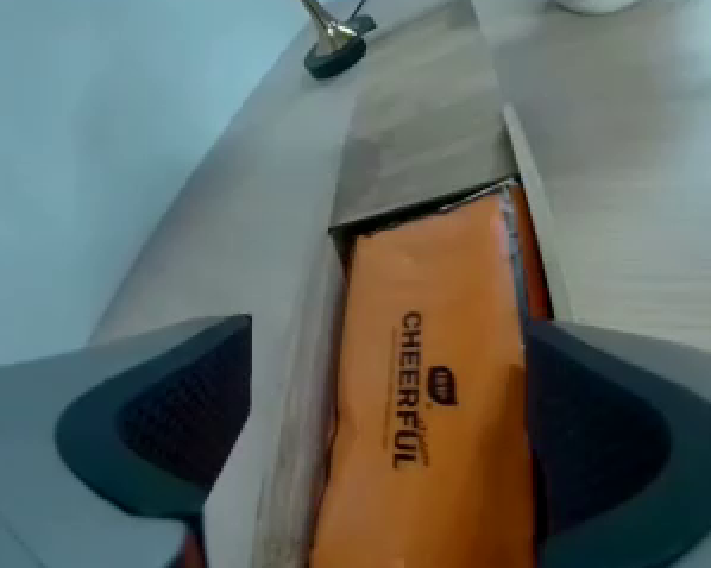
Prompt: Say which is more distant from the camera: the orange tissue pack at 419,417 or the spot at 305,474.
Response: The spot at 305,474 is deeper.

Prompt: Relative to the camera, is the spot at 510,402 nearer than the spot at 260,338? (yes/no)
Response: Yes

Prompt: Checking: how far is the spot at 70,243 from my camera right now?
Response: I'd say 47.6 centimeters.

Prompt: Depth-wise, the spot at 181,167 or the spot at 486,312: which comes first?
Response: The spot at 486,312 sits closer.

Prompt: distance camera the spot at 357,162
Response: Close to 20.8 centimeters.

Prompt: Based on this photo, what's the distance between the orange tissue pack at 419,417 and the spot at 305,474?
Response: roughly 5.9 centimeters

